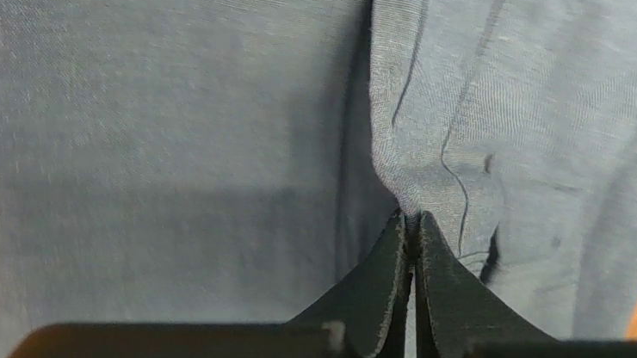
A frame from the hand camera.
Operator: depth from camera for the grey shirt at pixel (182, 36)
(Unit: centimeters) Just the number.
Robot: 14.4
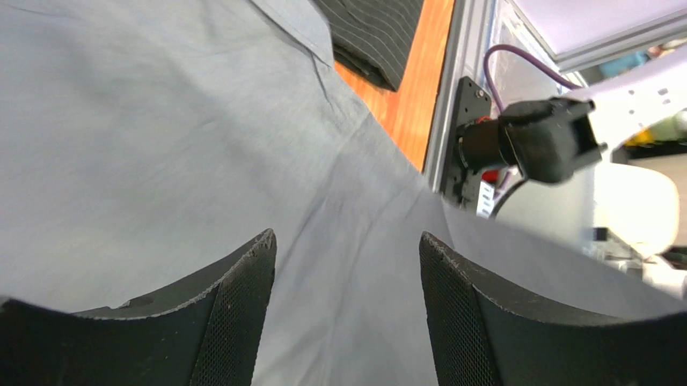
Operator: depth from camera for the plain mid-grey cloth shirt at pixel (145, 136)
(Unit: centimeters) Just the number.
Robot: 25.0
